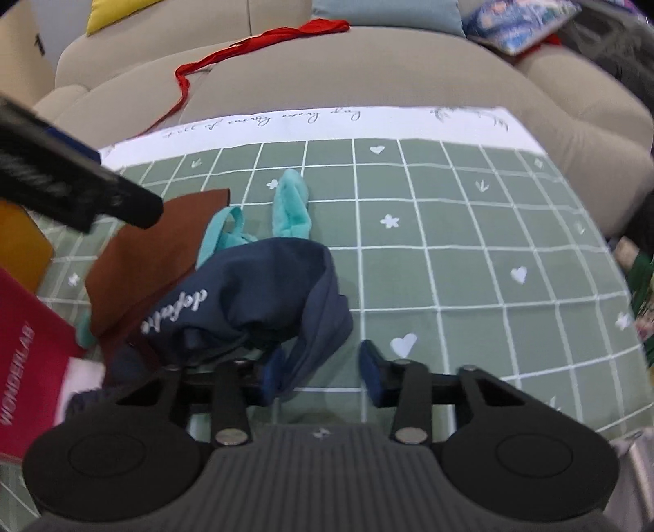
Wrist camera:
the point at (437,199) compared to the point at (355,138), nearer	the point at (437,199)
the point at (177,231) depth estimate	175 mm
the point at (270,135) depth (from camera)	303 mm
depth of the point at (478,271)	188 mm
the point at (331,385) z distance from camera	155 mm
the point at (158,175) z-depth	285 mm
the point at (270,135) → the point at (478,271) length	248 mm
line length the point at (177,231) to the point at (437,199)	194 mm
